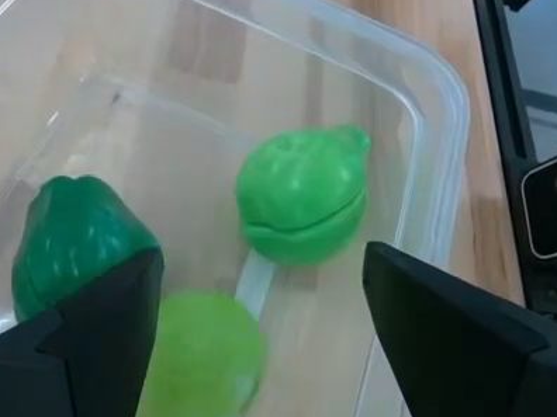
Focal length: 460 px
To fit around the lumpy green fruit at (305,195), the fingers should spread 0.046 m.
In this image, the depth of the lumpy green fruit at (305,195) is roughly 0.153 m.
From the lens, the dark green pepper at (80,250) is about 0.127 m away.
